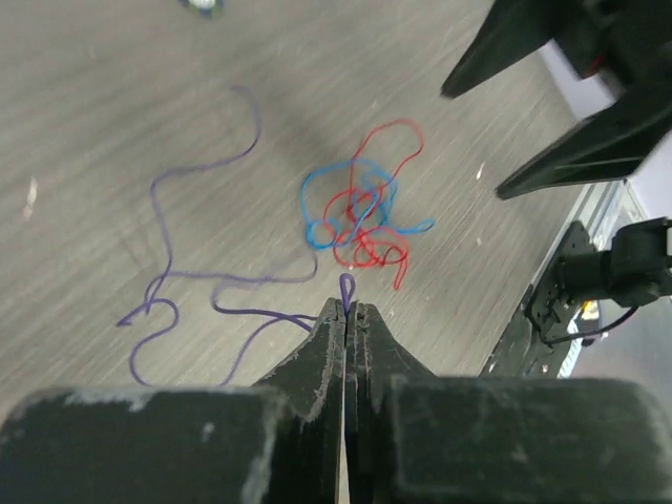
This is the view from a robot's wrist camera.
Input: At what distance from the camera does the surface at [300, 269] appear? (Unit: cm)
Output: 38.4 cm.
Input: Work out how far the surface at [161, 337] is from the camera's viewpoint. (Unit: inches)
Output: 12.4 in.
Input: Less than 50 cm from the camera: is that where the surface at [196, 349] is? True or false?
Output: True.
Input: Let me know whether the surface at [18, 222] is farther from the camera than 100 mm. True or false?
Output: True.
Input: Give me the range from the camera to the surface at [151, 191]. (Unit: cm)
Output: 32.9 cm.
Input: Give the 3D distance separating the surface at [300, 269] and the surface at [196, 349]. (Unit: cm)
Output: 10.5 cm.
